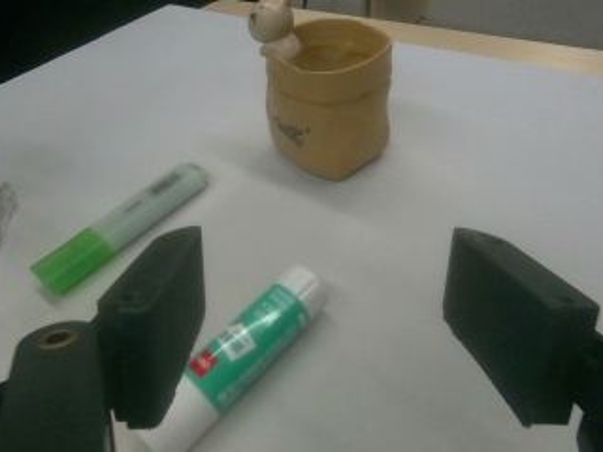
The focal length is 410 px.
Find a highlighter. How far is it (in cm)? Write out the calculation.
Position in the image: (65, 268)
Endpoints: (43, 283), (198, 167)
Size in pixels = √((198 - 43)² + (283 - 167)²) = 194 px
Physical size ≈ 11.6 cm
Depth = focal length · physical size / size in pixels = 410 · 11.6 / 194 = 24.5 cm
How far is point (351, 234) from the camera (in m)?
0.239
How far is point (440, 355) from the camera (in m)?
0.182
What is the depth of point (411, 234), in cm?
23.3
